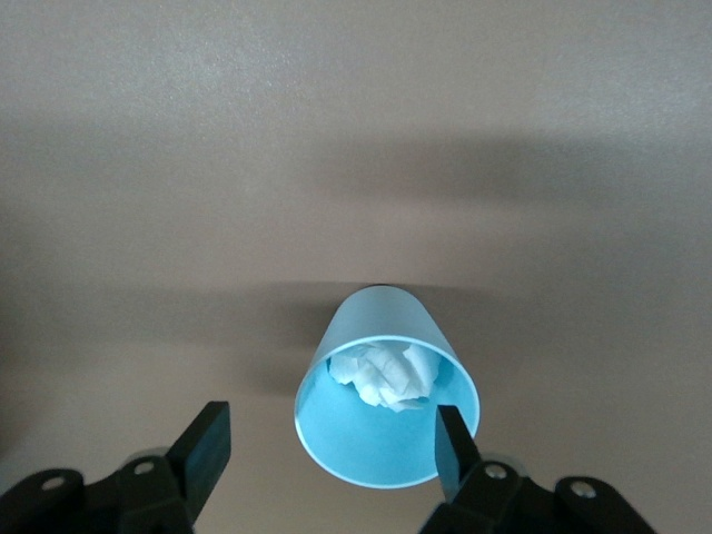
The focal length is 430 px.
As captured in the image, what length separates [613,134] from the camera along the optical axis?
0.714ft

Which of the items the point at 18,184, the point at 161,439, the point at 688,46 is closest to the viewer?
the point at 688,46

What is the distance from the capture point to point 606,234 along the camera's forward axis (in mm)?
235

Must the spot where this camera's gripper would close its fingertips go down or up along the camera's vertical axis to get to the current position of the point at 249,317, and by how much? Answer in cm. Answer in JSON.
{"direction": "up", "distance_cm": 3.5}

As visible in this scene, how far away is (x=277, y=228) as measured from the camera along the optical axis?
237 mm

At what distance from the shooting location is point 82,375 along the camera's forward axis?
26.9 centimetres

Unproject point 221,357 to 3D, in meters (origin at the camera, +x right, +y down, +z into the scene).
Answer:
(-0.084, 0.053, 0.263)

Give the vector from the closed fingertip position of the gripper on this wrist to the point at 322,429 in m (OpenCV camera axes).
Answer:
(-0.007, 0.012, 0.039)

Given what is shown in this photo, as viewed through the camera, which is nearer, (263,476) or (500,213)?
(500,213)

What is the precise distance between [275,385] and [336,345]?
0.112 meters

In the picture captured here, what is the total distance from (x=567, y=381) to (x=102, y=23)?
31.9 cm

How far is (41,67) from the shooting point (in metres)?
0.211

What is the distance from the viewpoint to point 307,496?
0.299 meters

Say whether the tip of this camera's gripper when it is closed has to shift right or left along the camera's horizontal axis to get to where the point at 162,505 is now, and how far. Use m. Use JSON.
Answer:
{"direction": "left", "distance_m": 0.030}

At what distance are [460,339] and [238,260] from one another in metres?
0.137

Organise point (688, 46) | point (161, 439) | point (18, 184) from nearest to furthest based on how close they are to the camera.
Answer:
point (688, 46) → point (18, 184) → point (161, 439)

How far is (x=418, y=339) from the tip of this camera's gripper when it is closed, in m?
0.049

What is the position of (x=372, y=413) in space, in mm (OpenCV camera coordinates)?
(7, 75, 229)

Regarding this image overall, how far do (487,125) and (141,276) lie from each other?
0.207 m

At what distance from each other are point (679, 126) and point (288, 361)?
0.807 ft

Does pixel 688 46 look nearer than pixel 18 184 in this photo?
Yes

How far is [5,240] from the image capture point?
0.241m

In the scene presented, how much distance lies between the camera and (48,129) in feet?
0.725

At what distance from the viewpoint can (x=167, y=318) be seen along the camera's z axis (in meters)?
0.255

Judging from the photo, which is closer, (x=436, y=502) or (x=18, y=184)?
(x=18, y=184)

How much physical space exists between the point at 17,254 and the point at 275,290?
0.487ft

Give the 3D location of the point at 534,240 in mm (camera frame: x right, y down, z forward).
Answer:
(96, -17, 236)
